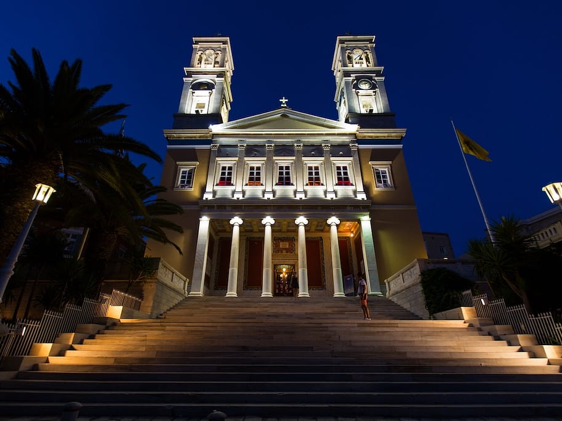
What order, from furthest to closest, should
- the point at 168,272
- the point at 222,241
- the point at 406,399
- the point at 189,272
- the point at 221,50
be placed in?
the point at 221,50, the point at 222,241, the point at 189,272, the point at 168,272, the point at 406,399

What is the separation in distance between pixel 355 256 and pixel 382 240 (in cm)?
244

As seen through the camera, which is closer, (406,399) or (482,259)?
(406,399)

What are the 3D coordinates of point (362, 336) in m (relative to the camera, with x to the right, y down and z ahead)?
(2.25, 3.48, 8.53)

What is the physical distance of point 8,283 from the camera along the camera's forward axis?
10687 mm

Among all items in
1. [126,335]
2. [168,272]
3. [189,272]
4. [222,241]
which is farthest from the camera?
[222,241]

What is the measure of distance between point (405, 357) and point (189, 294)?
40.5 feet

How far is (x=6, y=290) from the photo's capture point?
10877mm

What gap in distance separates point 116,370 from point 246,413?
10.8 ft

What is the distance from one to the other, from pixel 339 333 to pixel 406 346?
174cm

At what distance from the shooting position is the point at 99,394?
17.0 ft

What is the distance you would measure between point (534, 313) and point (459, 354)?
12.9 ft

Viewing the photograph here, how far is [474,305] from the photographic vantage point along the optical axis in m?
9.98

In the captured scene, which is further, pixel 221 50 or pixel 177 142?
pixel 221 50

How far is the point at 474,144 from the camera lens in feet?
55.9

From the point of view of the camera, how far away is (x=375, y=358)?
699 centimetres

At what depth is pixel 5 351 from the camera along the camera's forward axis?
6246mm

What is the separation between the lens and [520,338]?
303 inches

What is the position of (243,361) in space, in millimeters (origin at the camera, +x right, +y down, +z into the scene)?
(-842, 3373, 6835)

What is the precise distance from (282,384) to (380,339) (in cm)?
381

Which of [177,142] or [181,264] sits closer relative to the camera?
[181,264]

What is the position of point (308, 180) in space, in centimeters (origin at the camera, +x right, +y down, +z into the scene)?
(190, -204, 2108)

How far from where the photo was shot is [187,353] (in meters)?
7.27
